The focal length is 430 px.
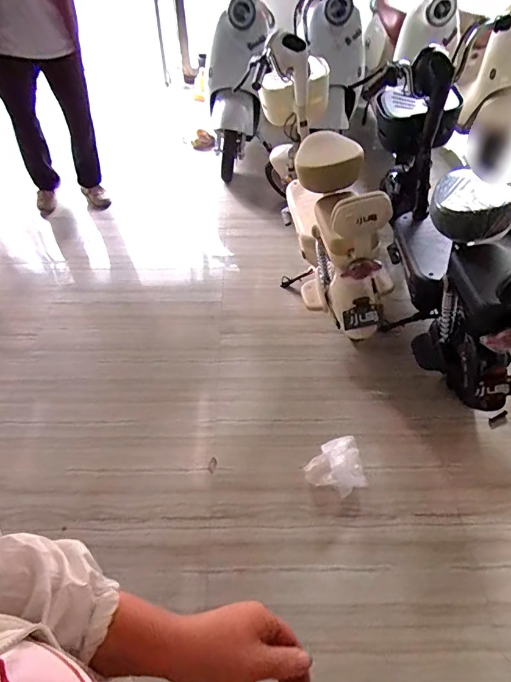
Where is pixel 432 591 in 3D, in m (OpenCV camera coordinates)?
(0.498, 0.704, 1.211)

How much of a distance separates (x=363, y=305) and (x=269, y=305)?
0.448m

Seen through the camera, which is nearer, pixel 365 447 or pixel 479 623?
pixel 479 623

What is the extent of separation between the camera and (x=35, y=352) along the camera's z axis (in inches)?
67.45

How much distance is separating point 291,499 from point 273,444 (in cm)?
20.3

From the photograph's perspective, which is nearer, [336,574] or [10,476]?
[336,574]

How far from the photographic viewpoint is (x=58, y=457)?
4.737ft

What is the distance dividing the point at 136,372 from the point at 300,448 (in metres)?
0.708

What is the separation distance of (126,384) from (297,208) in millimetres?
1064

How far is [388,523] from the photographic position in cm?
133.4

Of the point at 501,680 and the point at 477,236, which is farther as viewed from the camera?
the point at 477,236

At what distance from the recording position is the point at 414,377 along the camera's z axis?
1692 millimetres

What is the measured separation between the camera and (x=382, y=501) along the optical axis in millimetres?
1379

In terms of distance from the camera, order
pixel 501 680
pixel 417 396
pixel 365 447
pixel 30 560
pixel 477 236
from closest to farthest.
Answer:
pixel 30 560 < pixel 501 680 < pixel 477 236 < pixel 365 447 < pixel 417 396

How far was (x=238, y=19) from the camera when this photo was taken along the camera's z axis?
2.326 metres

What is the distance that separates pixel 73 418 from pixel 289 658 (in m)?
1.372

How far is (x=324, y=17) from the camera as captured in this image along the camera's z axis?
2.161m

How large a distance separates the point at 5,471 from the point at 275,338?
1072mm

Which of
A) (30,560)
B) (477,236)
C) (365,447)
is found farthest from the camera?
(365,447)

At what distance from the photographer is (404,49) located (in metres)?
2.346

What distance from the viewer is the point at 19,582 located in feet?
1.104

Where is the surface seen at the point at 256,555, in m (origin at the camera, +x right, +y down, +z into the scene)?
(0.003, 0.637, 1.279)

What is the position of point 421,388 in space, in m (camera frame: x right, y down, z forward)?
(0.641, 0.185, 1.667)
